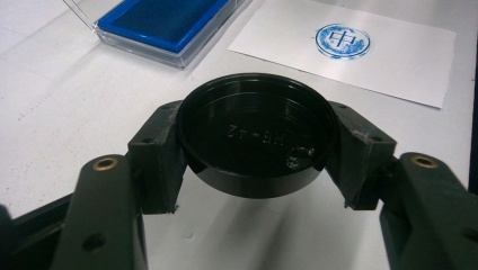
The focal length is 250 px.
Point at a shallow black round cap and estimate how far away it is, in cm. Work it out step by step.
Position in the image: (256, 141)
Endpoints: (177, 136), (336, 136)
Size in pixels = 336 - 177 = 159 px
Real size ≈ 4.9 cm
Distance from the camera = focal length · real size / size in pixels = 250 · 4.9 / 159 = 7.7 cm
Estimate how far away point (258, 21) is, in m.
0.205
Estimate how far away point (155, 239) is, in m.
0.119
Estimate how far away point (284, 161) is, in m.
0.078
